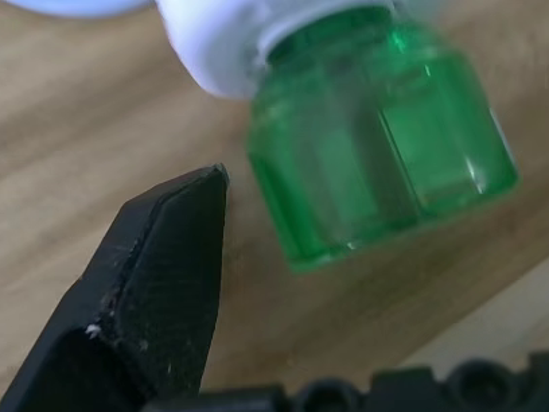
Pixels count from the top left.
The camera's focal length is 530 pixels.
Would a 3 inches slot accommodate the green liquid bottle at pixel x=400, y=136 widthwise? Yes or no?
Yes.

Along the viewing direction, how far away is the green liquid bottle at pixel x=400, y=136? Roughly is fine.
3 inches.

